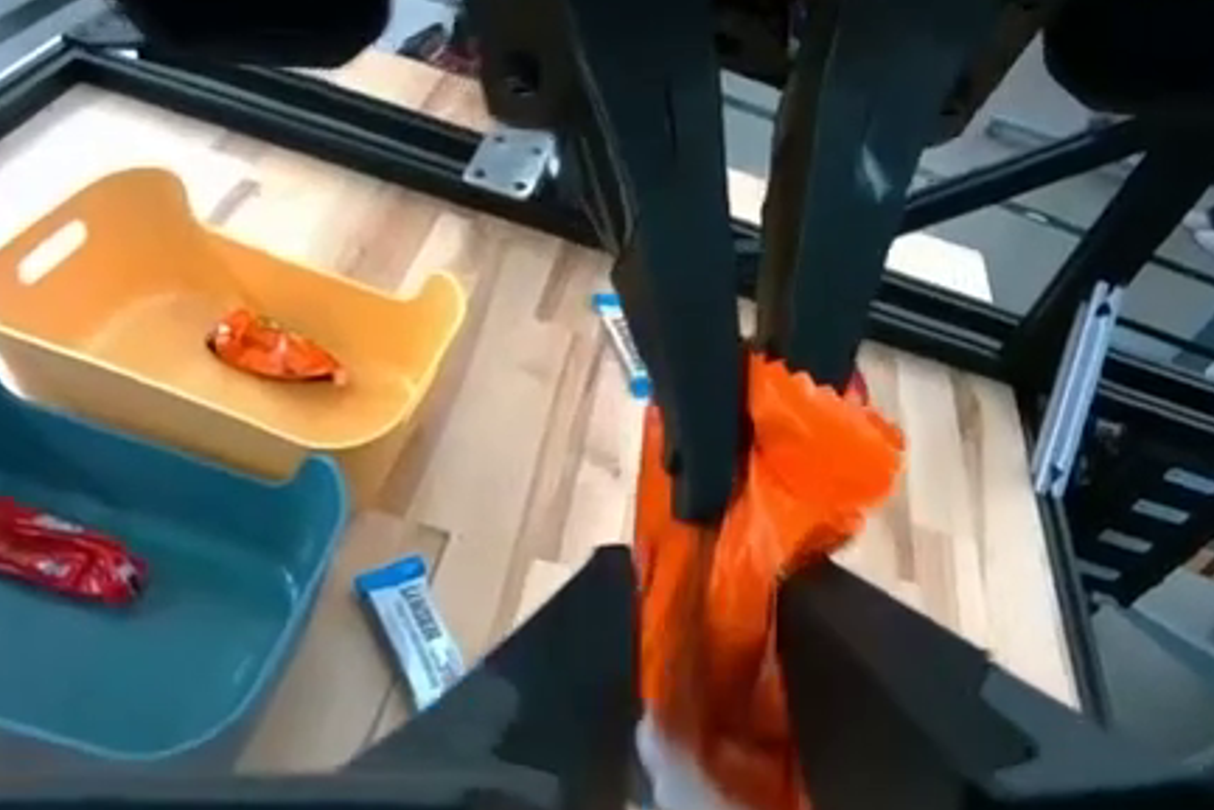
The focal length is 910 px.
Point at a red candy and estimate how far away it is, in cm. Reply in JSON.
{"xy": [40, 550], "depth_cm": 38.7}
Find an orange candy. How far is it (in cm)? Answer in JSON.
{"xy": [276, 346], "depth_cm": 49.3}
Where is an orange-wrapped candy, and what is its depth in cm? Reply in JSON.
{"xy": [786, 508], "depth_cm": 9.9}
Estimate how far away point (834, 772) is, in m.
0.09
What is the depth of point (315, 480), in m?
0.39
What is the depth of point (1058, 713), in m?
0.07
